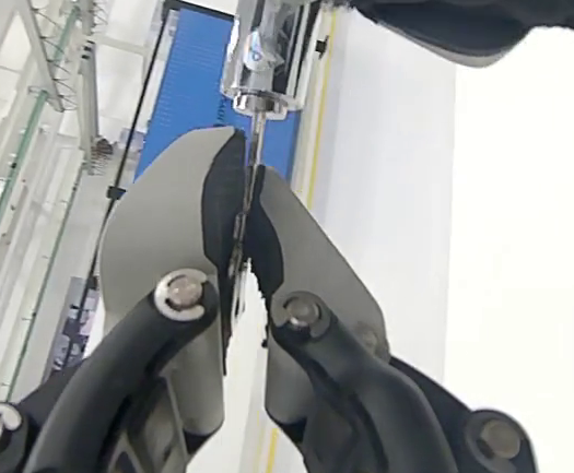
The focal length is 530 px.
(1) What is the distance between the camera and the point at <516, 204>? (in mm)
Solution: 478 millimetres
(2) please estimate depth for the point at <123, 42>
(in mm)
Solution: 5377 millimetres
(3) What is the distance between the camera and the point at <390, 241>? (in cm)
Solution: 208.1 centimetres
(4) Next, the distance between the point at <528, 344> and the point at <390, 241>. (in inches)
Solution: 65.5 inches
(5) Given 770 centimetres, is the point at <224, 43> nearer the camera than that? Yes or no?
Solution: Yes
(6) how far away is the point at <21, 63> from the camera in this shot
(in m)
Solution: 5.418 metres
